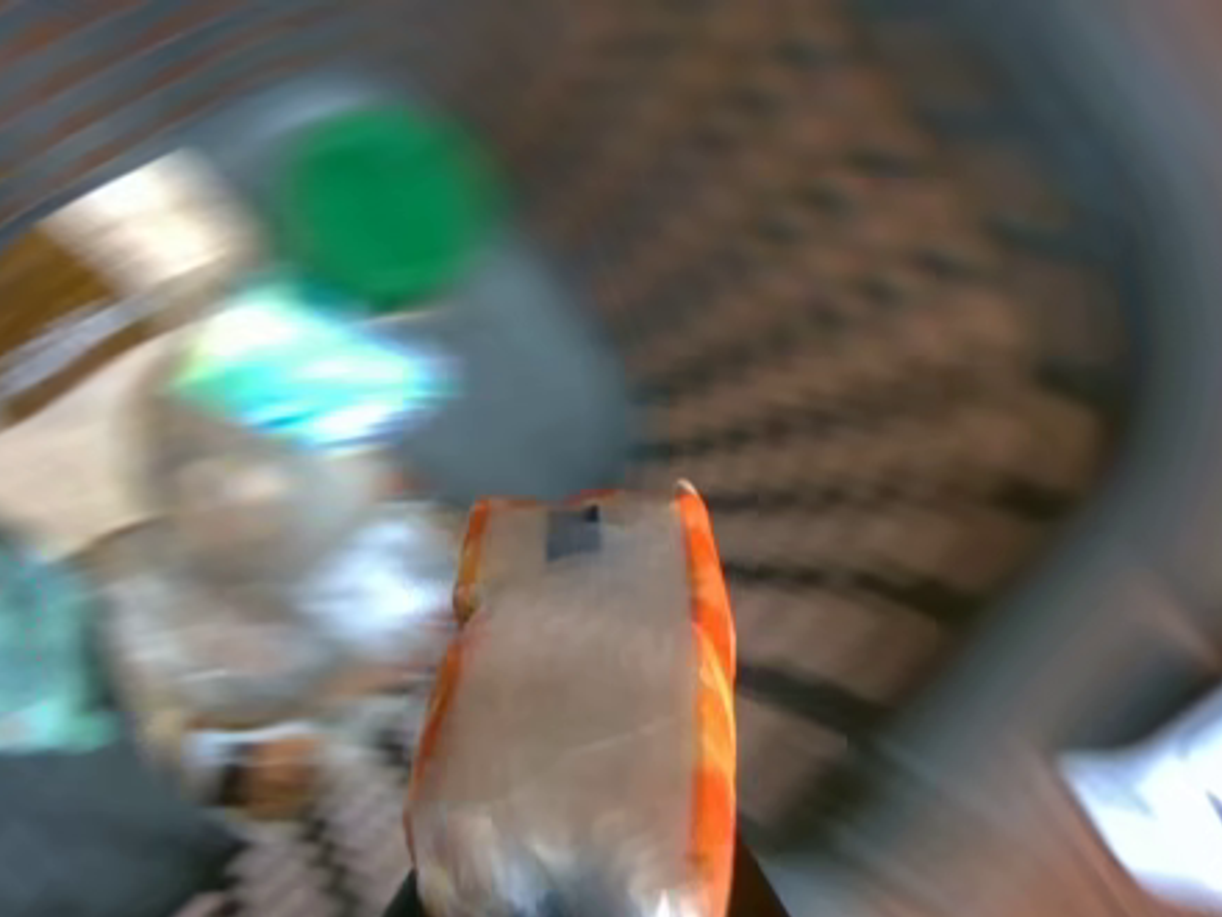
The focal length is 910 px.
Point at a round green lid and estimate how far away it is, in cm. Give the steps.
Position in the image: (387, 198)
Opposite edges: (287, 163), (478, 245)
Size in the image = sqrt((478 - 287)**2 + (245 - 163)**2) = 208 px
Physical size ~ 6.8 cm
Distance from the camera = focal length * physical size / size in the image = 910 * 6.8 / 208 = 29.8 cm
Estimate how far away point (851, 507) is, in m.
0.253
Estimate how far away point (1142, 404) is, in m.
0.201
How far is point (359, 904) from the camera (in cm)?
24.7
